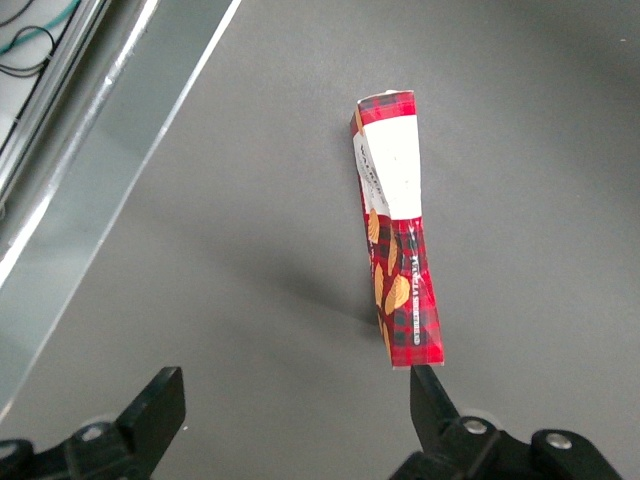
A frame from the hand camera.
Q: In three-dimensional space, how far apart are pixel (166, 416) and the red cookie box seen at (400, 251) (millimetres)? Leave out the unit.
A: 205
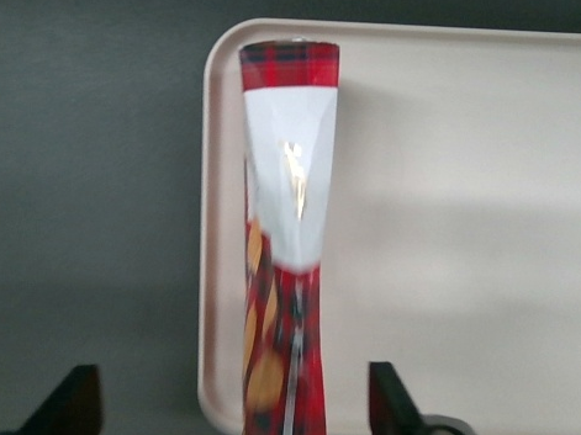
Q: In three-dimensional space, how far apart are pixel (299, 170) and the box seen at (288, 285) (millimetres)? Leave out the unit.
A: 47
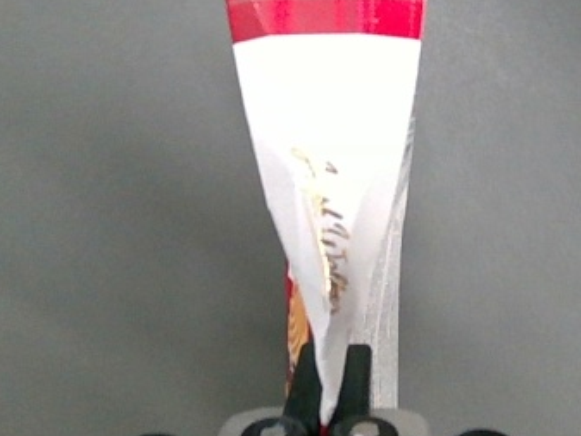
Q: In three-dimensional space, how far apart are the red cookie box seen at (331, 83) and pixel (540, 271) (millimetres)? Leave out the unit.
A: 239
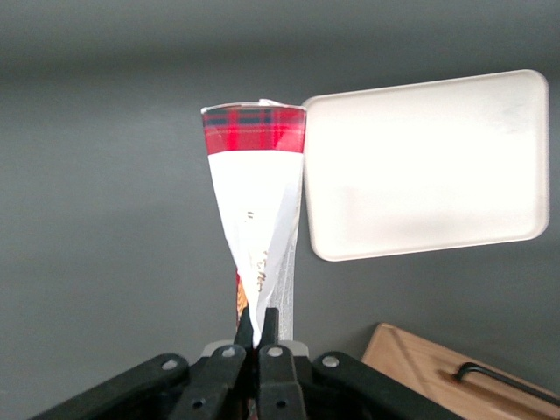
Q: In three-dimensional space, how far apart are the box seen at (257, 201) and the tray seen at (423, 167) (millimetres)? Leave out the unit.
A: 463
